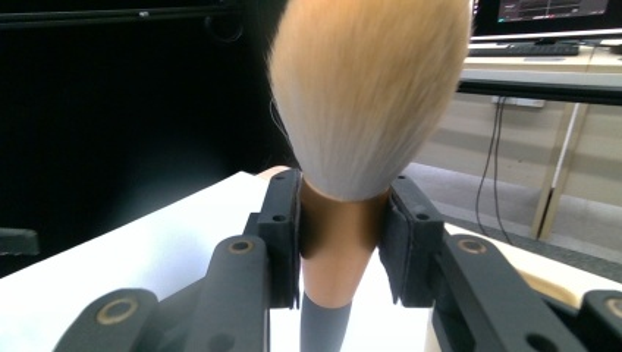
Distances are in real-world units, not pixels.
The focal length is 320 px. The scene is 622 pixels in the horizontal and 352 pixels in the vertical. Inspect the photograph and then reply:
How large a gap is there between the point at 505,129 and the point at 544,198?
0.331 metres

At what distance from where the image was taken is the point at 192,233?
19.44 inches

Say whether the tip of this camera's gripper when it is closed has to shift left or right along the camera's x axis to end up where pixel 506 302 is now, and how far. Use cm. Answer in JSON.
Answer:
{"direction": "right", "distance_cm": 2.4}

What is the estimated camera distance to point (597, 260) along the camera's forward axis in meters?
1.304

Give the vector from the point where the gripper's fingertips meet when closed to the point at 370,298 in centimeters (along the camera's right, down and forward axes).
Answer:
(5.8, 13.0, 24.1)

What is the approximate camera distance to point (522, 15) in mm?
1413

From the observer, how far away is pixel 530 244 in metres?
1.411

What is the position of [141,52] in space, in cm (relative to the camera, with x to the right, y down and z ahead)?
(-65.1, -47.5, 122.0)

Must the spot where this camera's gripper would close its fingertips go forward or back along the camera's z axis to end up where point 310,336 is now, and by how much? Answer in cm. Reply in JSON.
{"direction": "forward", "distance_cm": 4.1}

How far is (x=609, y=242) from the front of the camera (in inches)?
50.90

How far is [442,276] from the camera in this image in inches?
2.82

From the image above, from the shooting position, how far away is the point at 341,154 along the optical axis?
7.2cm

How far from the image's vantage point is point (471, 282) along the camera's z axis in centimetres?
5.8

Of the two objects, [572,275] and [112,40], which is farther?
[112,40]

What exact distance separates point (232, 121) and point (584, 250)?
167.0cm

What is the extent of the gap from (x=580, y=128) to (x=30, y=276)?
155.0 centimetres

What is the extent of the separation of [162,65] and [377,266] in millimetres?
1249

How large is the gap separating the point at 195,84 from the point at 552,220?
163.5 centimetres

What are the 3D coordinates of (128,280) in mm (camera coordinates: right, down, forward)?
(-236, 137, 411)

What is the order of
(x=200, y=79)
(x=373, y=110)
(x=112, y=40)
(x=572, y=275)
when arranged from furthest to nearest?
(x=200, y=79) → (x=112, y=40) → (x=572, y=275) → (x=373, y=110)

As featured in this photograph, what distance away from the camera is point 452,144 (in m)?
1.440

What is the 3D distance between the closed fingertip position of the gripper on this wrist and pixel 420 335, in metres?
0.264

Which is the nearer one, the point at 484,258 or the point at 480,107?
the point at 484,258

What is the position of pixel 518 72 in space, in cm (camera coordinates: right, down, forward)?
(64.6, -31.9, 98.3)

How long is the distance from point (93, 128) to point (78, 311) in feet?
3.312

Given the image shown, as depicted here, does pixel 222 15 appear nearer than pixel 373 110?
No

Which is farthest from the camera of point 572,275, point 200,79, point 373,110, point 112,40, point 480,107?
point 200,79
